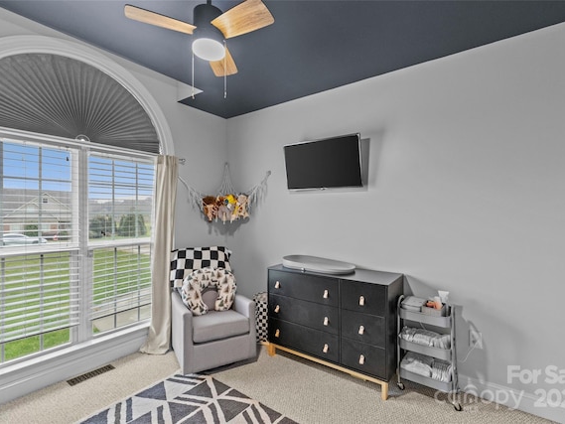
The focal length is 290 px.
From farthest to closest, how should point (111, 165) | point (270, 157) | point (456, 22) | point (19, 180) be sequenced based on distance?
point (270, 157), point (111, 165), point (19, 180), point (456, 22)

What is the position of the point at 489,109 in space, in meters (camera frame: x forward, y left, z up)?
(2.11, -1.54, 0.76)

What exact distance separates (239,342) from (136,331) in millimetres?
1093

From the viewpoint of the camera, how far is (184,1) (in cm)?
184

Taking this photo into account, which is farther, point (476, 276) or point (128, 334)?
point (128, 334)

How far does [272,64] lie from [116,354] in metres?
2.99

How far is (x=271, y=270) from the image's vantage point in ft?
9.35

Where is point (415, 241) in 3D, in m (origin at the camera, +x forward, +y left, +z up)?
(2.44, -1.14, -0.25)

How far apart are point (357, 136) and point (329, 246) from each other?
1.12 metres

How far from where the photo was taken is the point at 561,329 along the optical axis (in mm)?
1866

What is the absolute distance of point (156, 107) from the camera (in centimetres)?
302

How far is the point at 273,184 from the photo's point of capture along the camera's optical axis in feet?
11.1

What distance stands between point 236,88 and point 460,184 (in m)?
2.24

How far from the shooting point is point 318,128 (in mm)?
3020

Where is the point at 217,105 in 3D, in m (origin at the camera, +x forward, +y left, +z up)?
(3.41, 0.75, 1.24)

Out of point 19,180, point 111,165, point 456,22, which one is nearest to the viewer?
point 456,22

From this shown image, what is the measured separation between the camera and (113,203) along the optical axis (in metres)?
2.83

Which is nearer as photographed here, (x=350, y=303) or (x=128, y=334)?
(x=350, y=303)

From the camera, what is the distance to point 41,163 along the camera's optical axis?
2.38 m

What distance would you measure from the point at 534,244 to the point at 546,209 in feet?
0.84

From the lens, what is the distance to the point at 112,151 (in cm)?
279

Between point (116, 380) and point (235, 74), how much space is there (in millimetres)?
2816

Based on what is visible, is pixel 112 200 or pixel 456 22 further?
pixel 112 200
